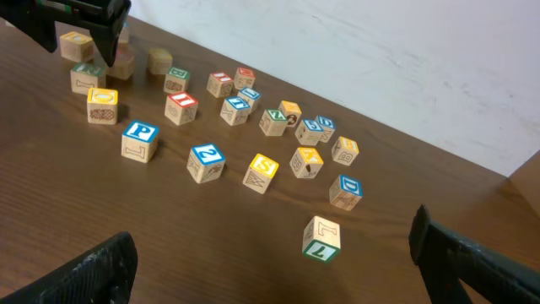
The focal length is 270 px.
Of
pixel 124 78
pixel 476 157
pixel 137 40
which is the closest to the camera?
pixel 124 78

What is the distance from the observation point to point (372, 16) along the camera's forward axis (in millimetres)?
507

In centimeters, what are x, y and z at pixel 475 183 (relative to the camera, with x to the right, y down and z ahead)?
(43.0, 6.8, 56.1)

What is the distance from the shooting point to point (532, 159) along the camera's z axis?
60.0 cm

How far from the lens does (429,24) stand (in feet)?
1.628

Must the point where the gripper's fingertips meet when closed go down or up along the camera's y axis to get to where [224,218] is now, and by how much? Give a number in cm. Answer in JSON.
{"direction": "down", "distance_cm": 3.6}

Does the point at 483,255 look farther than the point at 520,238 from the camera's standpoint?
No

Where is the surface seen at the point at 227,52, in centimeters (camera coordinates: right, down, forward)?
(-8.7, -21.3, 59.5)

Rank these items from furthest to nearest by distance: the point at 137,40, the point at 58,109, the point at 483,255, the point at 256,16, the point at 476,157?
1. the point at 476,157
2. the point at 256,16
3. the point at 137,40
4. the point at 58,109
5. the point at 483,255

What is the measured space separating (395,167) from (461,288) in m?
0.449

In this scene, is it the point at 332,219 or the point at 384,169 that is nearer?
the point at 332,219

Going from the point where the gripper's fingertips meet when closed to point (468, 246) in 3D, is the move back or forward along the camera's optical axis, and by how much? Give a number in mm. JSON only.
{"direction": "back", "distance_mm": 23}

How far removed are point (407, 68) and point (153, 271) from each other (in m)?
0.560

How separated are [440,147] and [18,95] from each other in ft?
2.476

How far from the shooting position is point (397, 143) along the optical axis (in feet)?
1.863

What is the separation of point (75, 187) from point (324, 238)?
0.242m

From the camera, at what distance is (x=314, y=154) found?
374 millimetres

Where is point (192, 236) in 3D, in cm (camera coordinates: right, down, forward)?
(-7.0, 8.1, 25.7)

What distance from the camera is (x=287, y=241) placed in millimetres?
291

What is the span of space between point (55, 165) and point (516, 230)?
69.1cm

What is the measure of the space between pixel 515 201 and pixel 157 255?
69.0 cm

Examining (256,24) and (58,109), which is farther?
(256,24)

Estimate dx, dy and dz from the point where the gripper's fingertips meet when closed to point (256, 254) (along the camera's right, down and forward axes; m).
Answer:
(-0.011, 0.066, 0.172)

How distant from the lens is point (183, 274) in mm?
230

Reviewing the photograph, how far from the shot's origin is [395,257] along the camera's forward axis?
1.079 feet

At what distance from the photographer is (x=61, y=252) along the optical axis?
209mm

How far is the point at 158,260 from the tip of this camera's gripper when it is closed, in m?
0.174
